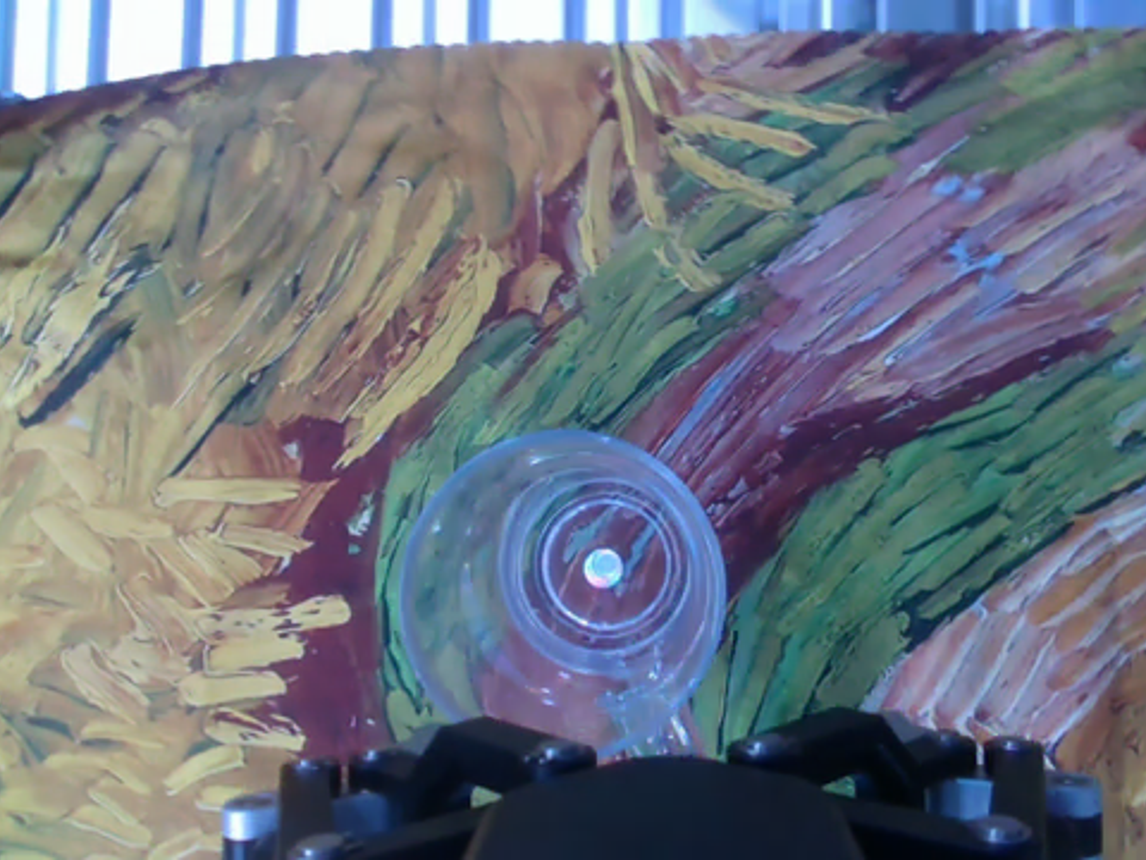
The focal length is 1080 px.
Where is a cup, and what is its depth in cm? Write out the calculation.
Pixel: (564, 586)
Edge pixels: (406, 552), (721, 618)
Size in the image = sqrt((721 - 406)^2 + (618 - 552)^2) = 322 px
True size: about 12.5 cm
Distance from the camera = focal length * true size / size in the image = 1080 * 12.5 / 322 = 41.9 cm
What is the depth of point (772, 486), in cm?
42.2
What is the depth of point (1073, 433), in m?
0.419
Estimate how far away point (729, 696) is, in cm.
41.4
